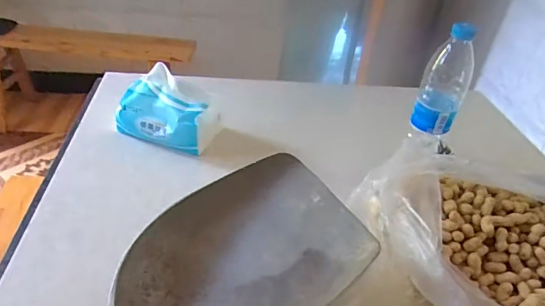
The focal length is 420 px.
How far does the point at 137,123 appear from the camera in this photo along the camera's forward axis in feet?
2.063

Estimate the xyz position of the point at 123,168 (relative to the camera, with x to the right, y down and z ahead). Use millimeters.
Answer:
(-210, 21, 596)

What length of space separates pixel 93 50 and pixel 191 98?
1.161 metres

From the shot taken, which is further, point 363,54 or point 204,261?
point 363,54

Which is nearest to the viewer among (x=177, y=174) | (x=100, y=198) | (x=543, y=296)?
(x=543, y=296)

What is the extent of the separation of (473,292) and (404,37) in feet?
4.037

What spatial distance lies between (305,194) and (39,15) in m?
1.868

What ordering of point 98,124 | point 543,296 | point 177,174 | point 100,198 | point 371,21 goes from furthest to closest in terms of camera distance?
point 371,21 > point 98,124 > point 177,174 > point 100,198 > point 543,296

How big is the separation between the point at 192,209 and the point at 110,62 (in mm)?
1304

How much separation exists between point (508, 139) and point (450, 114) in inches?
9.37

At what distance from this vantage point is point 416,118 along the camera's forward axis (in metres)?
0.629

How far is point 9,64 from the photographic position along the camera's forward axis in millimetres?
1648

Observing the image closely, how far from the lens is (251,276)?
0.442 metres

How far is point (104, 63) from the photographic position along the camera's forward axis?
1.610m

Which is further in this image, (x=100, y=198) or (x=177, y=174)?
(x=177, y=174)

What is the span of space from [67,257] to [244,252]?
0.637 ft

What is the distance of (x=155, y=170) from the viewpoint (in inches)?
23.54

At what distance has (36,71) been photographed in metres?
1.733

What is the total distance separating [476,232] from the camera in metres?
0.465

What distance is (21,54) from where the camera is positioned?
65.31 inches

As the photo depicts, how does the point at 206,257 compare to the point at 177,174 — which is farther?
the point at 177,174

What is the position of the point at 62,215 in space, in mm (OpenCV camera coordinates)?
(-252, 75, 509)

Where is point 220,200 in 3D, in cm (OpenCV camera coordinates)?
(-5.9, 5.4, 48.2)
